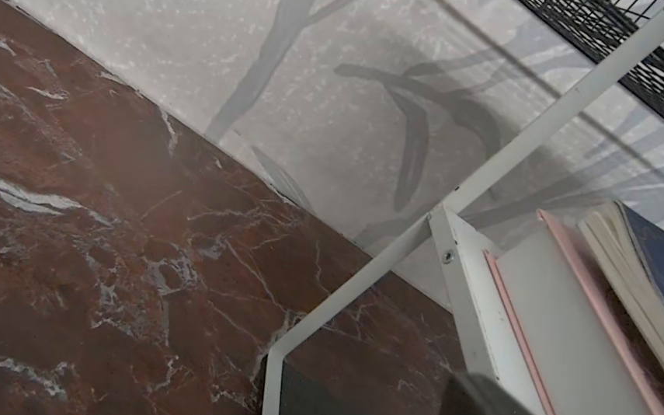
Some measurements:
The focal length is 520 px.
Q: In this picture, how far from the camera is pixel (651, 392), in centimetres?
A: 22.8 centimetres
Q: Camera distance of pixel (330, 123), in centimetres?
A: 55.6 centimetres
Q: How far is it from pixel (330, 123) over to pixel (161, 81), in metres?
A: 0.182 metres
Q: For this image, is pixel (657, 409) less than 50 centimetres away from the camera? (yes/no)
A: yes
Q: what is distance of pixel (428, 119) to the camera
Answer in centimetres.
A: 55.9 centimetres
